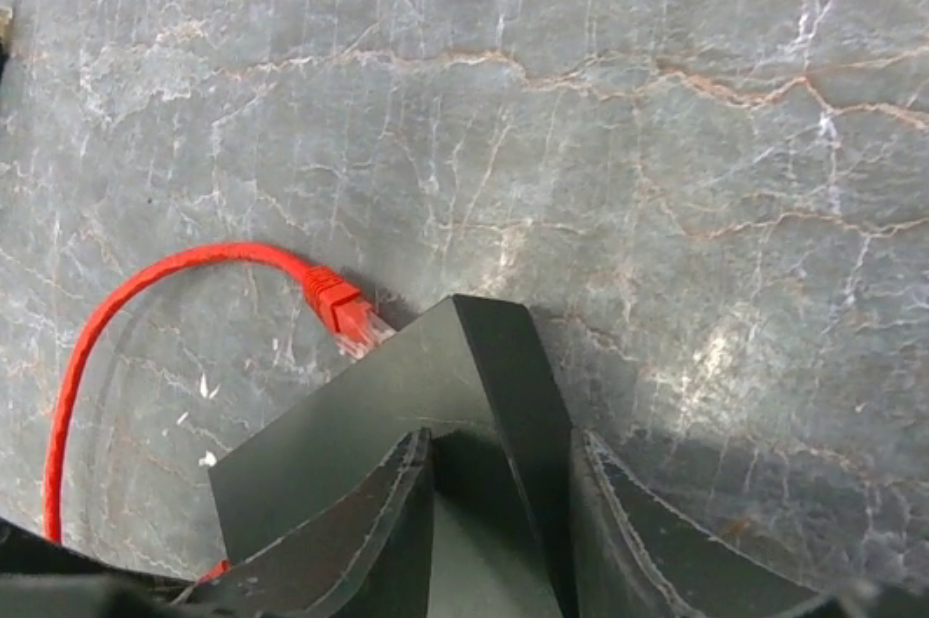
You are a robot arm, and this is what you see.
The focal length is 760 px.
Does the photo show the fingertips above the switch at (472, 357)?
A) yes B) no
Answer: B
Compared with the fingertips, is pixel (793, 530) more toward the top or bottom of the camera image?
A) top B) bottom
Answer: B
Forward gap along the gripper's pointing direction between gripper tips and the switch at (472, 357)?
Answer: 1.0 cm
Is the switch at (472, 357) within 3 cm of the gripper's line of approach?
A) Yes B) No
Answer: A
